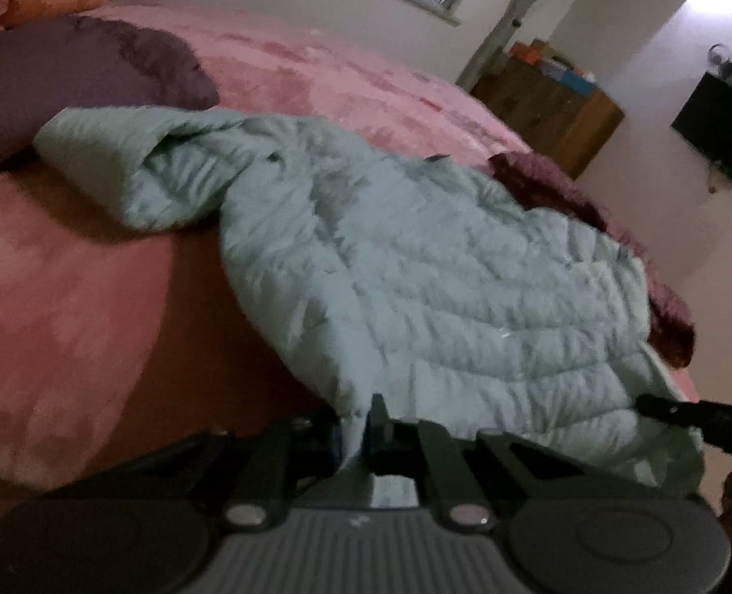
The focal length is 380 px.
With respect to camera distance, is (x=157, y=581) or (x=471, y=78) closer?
(x=157, y=581)

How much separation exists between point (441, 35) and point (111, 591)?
2.906 meters

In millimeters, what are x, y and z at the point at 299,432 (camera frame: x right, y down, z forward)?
(-18, 37, 100)

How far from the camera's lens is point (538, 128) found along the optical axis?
1928mm

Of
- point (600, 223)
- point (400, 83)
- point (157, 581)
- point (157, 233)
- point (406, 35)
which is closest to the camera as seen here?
point (157, 581)

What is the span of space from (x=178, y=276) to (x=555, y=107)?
2270 millimetres

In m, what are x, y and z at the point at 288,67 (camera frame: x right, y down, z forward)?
(-0.148, -0.448, 0.636)

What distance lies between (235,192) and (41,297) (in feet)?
0.468

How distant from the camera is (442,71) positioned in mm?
2399

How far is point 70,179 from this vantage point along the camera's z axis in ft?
0.682

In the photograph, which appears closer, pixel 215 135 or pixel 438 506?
pixel 438 506

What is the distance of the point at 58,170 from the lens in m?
0.221

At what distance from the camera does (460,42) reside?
2237mm

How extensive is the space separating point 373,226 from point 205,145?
146mm

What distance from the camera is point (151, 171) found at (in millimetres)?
228

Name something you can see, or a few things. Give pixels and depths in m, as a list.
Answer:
- pink plush bed blanket (310, 76): 0.641 m
- pale green quilted puffer jacket (412, 284): 0.251 m

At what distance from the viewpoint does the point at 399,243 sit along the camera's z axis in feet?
0.922

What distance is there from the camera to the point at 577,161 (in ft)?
6.112
